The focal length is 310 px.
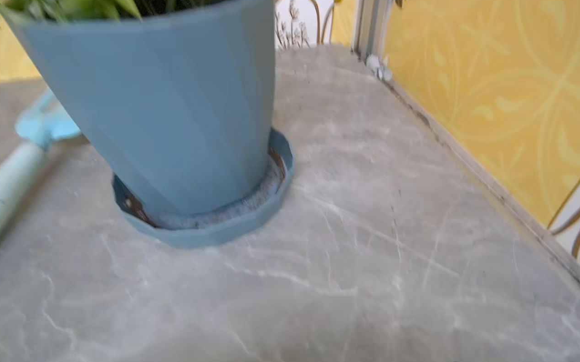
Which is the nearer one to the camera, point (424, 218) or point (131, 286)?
point (131, 286)

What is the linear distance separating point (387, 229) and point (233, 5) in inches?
6.53

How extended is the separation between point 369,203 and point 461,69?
206 millimetres

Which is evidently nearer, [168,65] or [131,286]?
[168,65]

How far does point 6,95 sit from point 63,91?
0.32 m

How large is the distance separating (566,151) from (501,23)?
4.93 inches

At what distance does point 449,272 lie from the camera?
19.9 cm

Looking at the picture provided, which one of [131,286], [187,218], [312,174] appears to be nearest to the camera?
[131,286]

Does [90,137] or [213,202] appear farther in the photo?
[213,202]

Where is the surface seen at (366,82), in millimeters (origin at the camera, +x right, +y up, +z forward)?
(98, 115, 403)

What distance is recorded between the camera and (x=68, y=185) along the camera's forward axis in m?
0.26

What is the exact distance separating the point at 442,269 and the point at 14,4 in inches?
10.46

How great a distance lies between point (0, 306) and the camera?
0.18 metres

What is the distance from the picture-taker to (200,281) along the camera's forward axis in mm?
194

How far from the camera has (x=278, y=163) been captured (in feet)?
0.86

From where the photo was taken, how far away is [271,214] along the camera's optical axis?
0.23 metres

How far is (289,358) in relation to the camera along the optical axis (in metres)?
0.16

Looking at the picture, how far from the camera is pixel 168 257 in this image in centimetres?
20.7

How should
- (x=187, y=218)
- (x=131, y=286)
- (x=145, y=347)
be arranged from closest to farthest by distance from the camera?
(x=145, y=347) < (x=131, y=286) < (x=187, y=218)

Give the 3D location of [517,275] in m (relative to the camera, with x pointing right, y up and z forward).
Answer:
(0.152, -0.059, 0.199)

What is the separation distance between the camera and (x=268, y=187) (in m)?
0.24

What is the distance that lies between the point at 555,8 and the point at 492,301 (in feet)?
0.72

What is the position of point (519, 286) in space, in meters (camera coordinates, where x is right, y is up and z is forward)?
(0.149, -0.065, 0.192)
